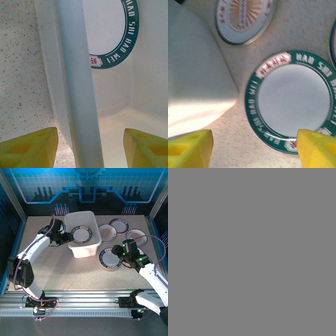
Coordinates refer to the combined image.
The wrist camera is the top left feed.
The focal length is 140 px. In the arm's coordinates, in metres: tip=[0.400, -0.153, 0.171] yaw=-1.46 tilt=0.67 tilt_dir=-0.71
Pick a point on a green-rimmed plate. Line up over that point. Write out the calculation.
Green-rimmed plate: pixel (125, 39)
Going straight down, the gripper lands at: (44, 102)
Gap right in the picture ≈ 0.148 m
Gap up in the picture ≈ 0.116 m
Picture right, in the arm's axes = (cos(yaw), sin(yaw)) = (cos(-1.46), sin(-1.46)) = (0.111, -0.994)
Picture up, in the arm's axes = (-sin(yaw), cos(yaw)) = (0.994, 0.111)
Move = gap right * picture right + gap up * picture up = 0.148 * (0.111, -0.994) + 0.116 * (0.994, 0.111) = (0.132, -0.134) m
New position = tip + move = (0.400, -0.153) + (0.132, -0.134) = (0.532, -0.287) m
Length of the move = sqrt(0.132^2 + (-0.134)^2) = 0.188 m
Lined up to begin with (within 0.02 m)? 0.188 >= 0.02, so no
